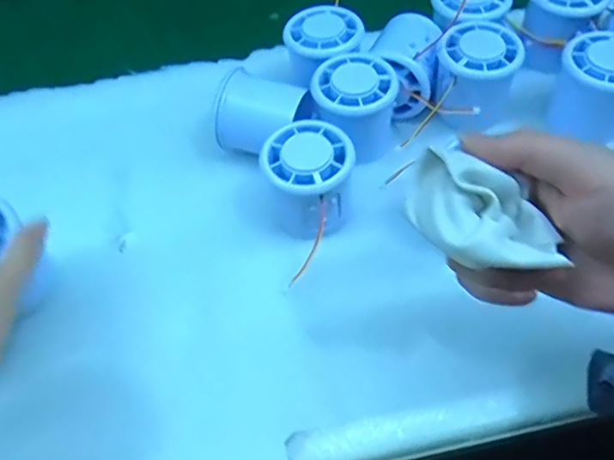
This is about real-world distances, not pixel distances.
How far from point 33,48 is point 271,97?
525 millimetres

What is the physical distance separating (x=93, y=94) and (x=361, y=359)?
0.315 meters

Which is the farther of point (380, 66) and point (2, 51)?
point (2, 51)

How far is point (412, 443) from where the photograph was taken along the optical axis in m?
0.302

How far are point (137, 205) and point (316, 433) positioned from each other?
200mm

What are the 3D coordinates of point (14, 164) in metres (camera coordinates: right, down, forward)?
(-0.226, -0.051, 0.438)

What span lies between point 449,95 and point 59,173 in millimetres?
294

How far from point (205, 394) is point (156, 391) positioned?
2.9 cm

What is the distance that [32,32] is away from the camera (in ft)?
2.420

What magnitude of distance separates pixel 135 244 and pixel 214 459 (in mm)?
150

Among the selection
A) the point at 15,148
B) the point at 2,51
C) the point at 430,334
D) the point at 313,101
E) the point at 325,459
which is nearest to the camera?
the point at 325,459

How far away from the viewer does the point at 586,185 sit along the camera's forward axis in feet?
0.687

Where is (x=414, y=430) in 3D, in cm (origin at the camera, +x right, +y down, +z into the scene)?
(5.8, 10.8, 30.5)

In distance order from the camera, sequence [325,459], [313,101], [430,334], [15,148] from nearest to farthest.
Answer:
[325,459], [430,334], [313,101], [15,148]

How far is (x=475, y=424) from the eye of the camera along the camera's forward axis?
0.305 meters

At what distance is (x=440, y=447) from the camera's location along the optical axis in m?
0.302

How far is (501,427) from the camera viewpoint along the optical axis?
0.302m

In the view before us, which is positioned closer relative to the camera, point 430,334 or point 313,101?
point 430,334

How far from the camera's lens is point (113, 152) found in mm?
445

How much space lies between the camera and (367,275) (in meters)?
0.348

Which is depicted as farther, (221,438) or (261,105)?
(261,105)

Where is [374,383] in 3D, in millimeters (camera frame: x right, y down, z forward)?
(38, 86, 319)

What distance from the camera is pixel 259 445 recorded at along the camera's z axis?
0.999 ft
